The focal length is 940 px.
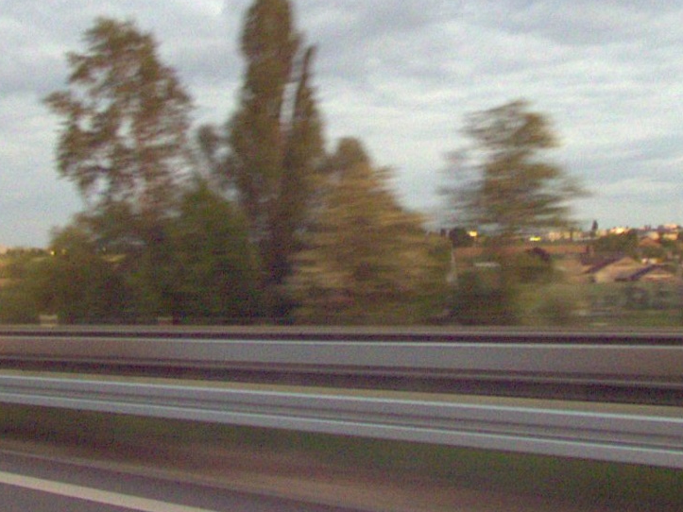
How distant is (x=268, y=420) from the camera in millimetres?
7857

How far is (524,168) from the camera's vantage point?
6319 centimetres

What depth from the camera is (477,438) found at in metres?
6.61

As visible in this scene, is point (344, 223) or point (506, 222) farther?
point (506, 222)

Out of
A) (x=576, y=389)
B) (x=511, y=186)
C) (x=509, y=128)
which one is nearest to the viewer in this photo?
(x=576, y=389)

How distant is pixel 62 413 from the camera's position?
1054 centimetres

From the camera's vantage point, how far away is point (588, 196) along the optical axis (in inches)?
2546

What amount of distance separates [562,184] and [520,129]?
15.3 ft

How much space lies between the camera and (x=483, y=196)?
62.9 m

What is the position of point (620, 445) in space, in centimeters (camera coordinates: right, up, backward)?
(176, -117, -601)

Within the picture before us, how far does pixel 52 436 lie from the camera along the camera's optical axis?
34.4 feet

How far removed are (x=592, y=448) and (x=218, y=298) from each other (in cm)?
6463

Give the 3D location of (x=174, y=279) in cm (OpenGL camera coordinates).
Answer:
(-1264, -167, -7067)

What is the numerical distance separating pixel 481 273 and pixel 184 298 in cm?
2285

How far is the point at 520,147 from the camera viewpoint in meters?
64.4

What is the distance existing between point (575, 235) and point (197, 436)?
57.1 meters

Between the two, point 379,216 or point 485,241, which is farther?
point 485,241

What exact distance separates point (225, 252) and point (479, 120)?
69.4 ft

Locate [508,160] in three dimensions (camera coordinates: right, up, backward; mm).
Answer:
(11332, 6292, -65259)

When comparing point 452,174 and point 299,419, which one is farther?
point 452,174

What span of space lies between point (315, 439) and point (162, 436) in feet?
6.55

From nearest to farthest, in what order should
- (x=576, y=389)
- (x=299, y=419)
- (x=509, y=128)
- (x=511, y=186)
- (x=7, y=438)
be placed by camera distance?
1. (x=299, y=419)
2. (x=576, y=389)
3. (x=7, y=438)
4. (x=511, y=186)
5. (x=509, y=128)

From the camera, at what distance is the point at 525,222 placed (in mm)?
65448
